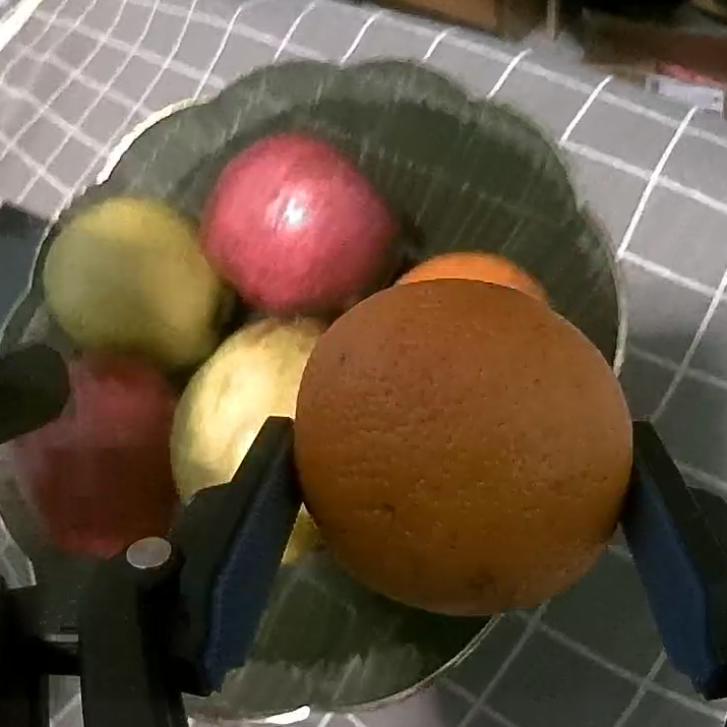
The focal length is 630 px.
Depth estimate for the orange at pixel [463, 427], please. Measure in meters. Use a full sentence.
The orange at pixel [463, 427] has a depth from the camera of 0.089 m.

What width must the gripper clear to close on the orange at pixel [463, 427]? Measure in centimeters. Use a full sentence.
The orange at pixel [463, 427] is roughly 5.6 cm across.

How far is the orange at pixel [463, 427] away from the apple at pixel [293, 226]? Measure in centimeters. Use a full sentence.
The orange at pixel [463, 427] and the apple at pixel [293, 226] are 12.7 cm apart.

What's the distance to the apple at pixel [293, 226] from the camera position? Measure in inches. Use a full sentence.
The apple at pixel [293, 226] sits 7.8 in from the camera.

